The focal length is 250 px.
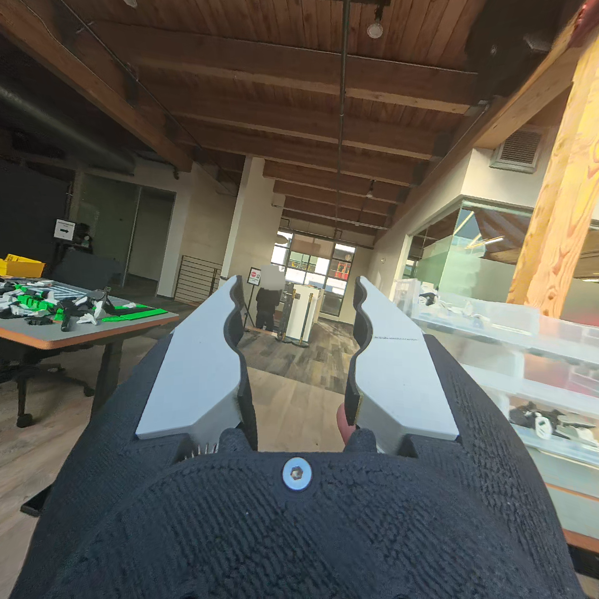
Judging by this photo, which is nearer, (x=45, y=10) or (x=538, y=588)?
(x=538, y=588)

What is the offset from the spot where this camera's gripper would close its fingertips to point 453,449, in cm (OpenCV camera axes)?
(3.6, 4.8, -9.5)

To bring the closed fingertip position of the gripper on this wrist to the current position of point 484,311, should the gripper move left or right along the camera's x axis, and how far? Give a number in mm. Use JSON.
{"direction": "right", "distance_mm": 709}

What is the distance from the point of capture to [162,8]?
97.10 inches

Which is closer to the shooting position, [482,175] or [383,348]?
[383,348]

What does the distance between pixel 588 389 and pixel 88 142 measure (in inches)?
275.92

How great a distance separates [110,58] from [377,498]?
5073 millimetres

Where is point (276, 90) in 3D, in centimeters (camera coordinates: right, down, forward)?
(-29.2, -269.4, 324.6)

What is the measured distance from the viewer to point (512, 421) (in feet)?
2.97

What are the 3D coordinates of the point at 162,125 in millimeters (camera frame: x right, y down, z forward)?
(-2446, -3090, 4472)

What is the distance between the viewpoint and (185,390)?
71mm

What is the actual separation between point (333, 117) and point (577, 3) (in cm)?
236.5

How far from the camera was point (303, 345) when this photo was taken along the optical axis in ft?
14.86

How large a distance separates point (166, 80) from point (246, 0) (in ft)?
6.47

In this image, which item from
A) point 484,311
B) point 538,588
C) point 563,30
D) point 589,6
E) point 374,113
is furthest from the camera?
point 374,113

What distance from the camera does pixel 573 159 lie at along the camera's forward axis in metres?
1.28

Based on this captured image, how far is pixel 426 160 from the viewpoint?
404.1cm

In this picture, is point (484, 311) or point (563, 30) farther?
point (563, 30)

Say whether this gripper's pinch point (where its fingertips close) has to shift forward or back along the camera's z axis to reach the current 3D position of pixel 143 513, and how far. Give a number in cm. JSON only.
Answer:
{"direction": "back", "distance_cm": 10.8}

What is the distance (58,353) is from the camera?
1.06m

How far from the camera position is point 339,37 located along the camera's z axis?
2.34m

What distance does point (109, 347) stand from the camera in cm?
119.1

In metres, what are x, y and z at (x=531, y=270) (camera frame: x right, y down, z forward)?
(1.258, -0.158, 1.361)

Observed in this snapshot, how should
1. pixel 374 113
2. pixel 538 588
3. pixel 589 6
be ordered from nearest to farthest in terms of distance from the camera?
pixel 538 588
pixel 589 6
pixel 374 113

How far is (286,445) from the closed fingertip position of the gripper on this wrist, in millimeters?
1947

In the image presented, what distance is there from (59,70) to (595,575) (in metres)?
5.37

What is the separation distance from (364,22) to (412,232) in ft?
9.14
